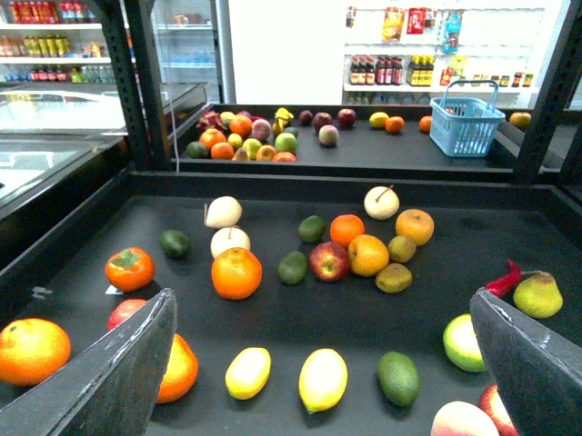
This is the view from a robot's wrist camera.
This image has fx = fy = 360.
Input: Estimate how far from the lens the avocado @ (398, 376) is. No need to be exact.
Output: 506 millimeters
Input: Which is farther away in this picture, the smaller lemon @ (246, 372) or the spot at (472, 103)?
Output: the spot at (472, 103)
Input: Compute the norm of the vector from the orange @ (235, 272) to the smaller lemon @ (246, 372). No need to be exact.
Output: 196 millimeters
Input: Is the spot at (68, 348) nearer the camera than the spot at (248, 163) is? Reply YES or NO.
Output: YES
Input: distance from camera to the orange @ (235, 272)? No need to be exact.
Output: 660 millimeters
